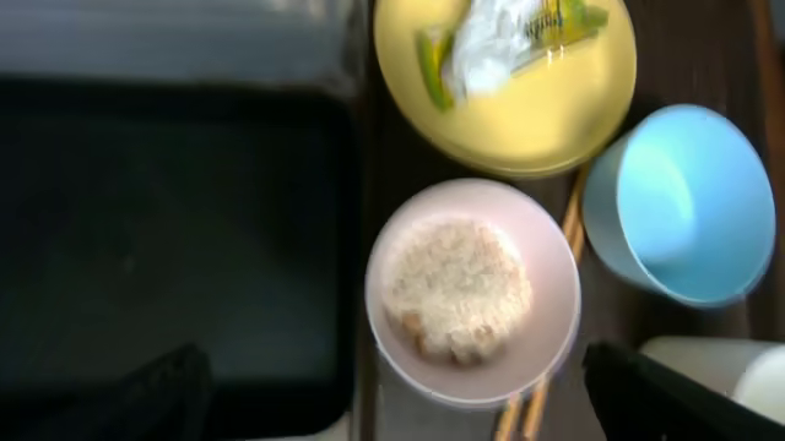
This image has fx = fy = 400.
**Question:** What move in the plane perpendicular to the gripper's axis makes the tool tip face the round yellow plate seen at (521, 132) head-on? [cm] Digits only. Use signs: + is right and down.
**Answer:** +8.8, -0.5

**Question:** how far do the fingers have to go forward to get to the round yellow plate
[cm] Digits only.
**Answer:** 20.7

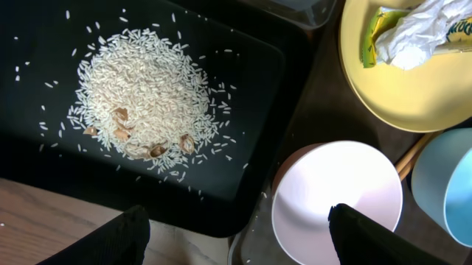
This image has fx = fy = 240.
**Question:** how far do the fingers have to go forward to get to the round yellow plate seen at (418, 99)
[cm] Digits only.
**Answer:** 16.7

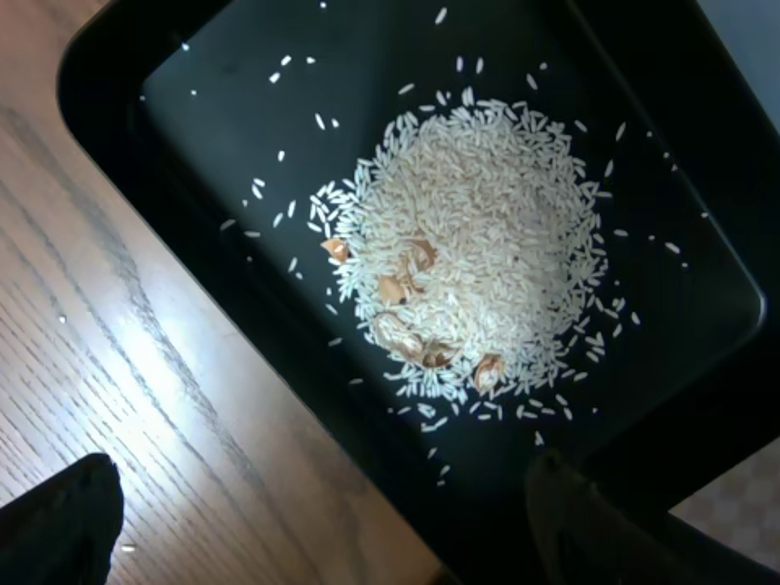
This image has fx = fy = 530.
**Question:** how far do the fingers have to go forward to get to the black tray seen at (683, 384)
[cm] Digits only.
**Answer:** 12.3

